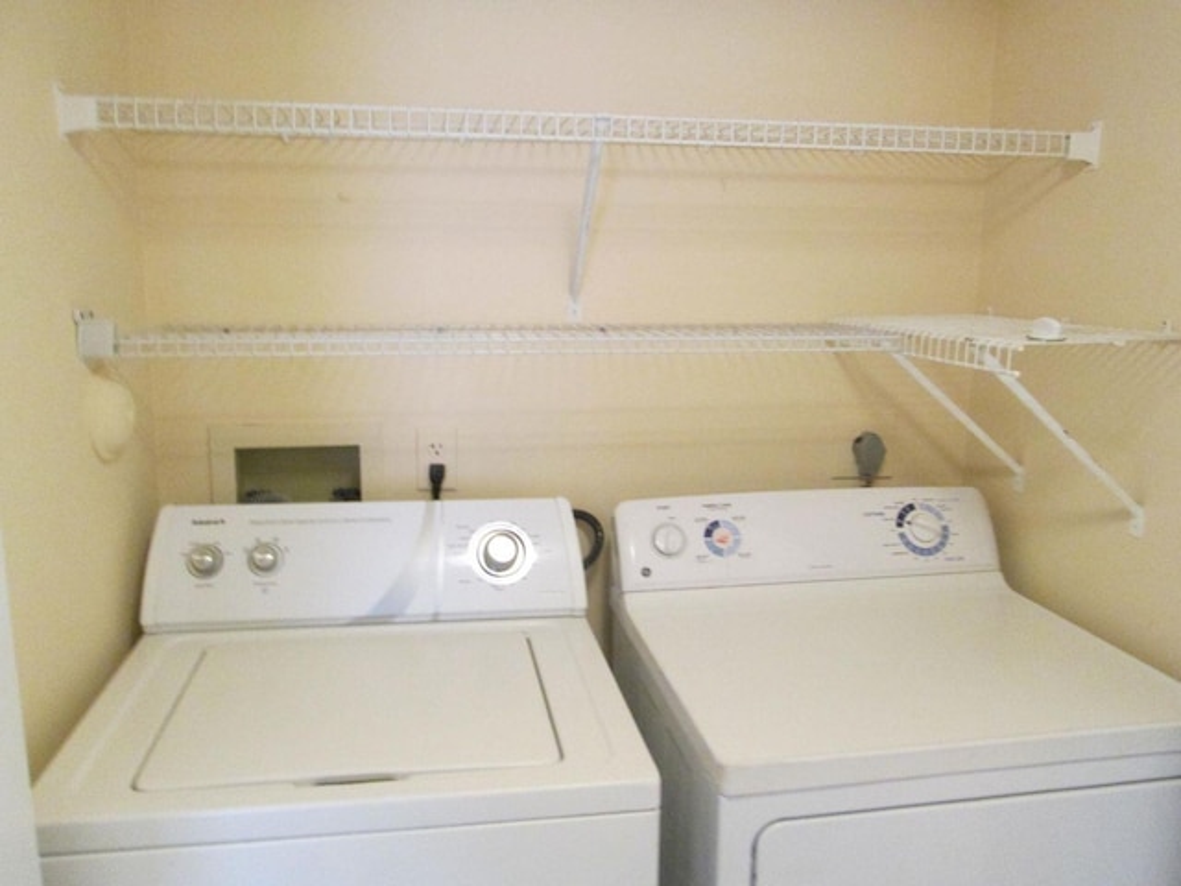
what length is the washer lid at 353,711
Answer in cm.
50
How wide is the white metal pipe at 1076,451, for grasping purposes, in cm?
2
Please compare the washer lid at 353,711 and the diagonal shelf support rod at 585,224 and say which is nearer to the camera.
washer lid
